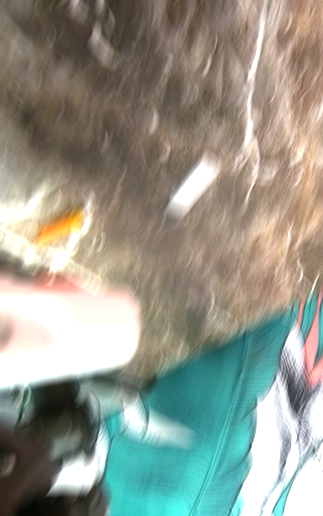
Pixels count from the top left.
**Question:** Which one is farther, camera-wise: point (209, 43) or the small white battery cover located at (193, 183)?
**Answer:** small white battery cover located at (193, 183)

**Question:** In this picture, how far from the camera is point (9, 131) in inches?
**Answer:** 10.1

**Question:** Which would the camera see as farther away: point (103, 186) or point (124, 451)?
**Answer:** point (124, 451)

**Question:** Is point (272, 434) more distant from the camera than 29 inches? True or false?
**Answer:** False.

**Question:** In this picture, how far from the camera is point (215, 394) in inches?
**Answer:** 26.3

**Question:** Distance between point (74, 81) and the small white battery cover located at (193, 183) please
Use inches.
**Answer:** 4.8

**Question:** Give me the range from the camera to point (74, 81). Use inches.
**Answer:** 9.7

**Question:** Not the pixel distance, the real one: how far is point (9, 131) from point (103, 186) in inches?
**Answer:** 3.0

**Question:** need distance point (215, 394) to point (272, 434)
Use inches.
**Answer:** 5.9

